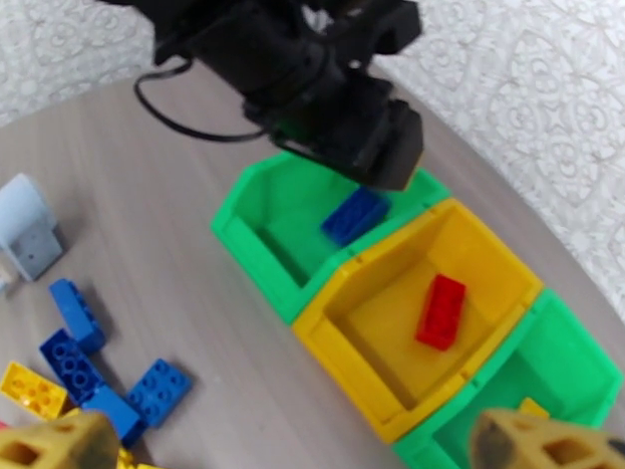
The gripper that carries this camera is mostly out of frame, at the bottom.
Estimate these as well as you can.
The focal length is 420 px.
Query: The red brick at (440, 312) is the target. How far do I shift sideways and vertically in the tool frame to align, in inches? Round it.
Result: right by 5 inches, down by 5 inches
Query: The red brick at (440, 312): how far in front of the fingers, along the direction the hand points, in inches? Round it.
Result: roughly 9 inches
